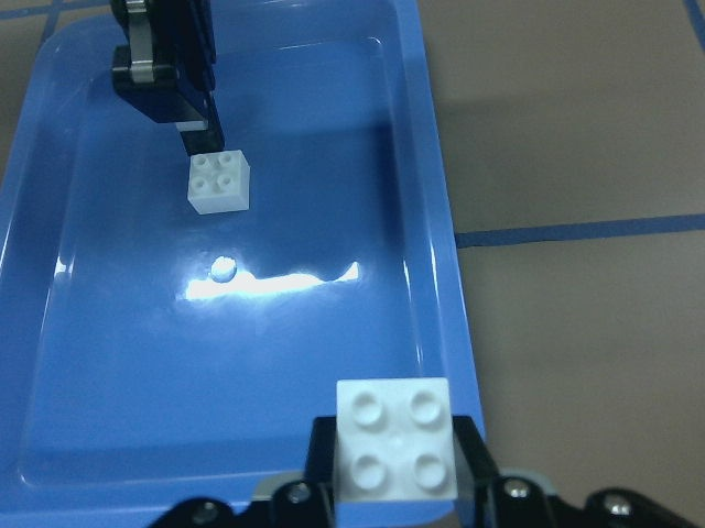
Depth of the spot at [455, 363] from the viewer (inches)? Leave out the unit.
9.3
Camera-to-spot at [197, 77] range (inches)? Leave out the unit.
10.5
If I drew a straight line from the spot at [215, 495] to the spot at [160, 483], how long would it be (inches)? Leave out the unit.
1.5
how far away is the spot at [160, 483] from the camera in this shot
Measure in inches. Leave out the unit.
10.1
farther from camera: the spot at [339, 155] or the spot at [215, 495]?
spot at [339, 155]
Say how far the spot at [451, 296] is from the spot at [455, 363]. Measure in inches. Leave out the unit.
1.3
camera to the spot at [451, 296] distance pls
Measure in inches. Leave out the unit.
9.9
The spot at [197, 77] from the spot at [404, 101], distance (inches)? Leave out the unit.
4.7
